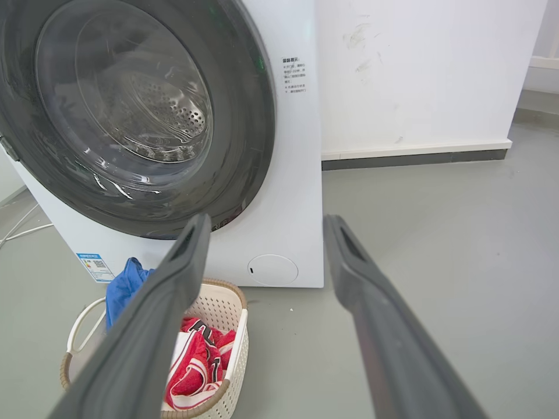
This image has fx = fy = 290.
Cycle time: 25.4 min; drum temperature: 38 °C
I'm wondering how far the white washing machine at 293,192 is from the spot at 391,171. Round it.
Estimated: 0.72 m.
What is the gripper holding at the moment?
Nothing
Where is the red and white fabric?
The red and white fabric is in the basket.
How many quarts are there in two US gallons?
There are eight quarts in two US gallons.
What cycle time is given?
25.4 min
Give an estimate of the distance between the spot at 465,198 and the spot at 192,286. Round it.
Estimated: 1.04 m.
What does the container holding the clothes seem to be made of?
Plastic
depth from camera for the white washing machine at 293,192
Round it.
Somewhere near 0.52 m.
